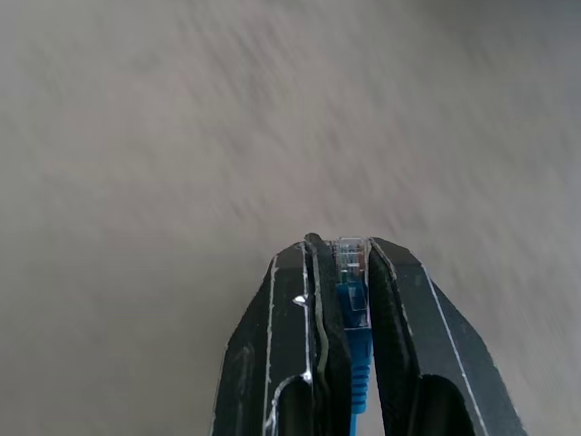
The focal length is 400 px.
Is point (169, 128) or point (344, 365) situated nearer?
point (344, 365)

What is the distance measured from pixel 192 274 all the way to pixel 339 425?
0.07 meters

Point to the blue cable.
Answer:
[351,343]

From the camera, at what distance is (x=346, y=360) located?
0.06 metres

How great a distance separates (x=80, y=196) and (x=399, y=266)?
0.323ft

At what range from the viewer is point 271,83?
0.431ft

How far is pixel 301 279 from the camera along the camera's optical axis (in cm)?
7.4

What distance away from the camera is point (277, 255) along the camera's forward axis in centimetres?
8.5

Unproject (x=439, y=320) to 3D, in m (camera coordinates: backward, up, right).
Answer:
(-0.066, -0.017, 0.025)

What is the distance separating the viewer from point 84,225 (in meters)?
0.12

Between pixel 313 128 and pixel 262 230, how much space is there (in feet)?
0.12

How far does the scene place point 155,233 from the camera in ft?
0.40

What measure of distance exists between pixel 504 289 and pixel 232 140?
0.307 feet

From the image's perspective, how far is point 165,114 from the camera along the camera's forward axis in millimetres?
129

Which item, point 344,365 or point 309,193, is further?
point 309,193

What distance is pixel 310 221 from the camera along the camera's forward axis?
0.399ft

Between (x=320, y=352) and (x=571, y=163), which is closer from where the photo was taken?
(x=320, y=352)

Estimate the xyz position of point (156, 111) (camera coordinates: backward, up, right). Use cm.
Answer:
(-12.9, 3.4, -4.3)
